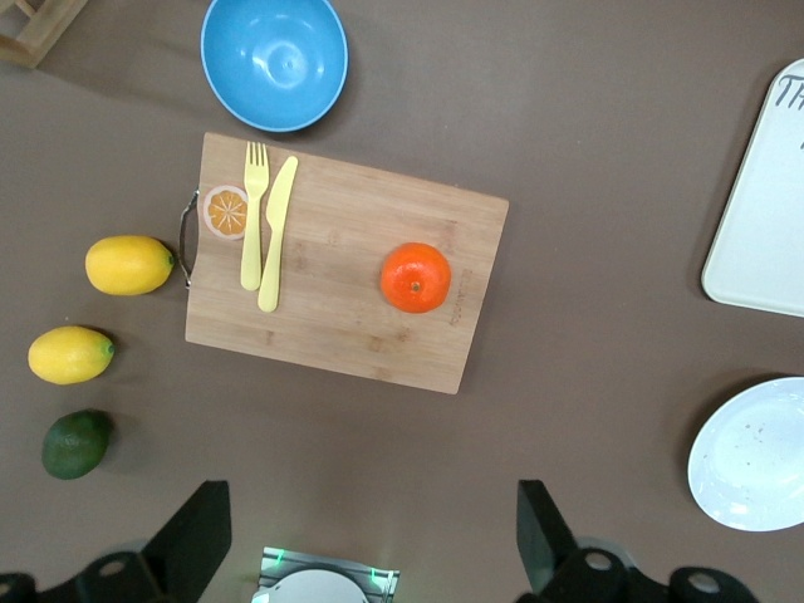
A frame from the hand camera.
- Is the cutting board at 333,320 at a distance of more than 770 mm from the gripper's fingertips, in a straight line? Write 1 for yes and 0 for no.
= 0
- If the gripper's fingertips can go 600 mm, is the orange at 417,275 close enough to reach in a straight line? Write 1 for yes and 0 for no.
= 1
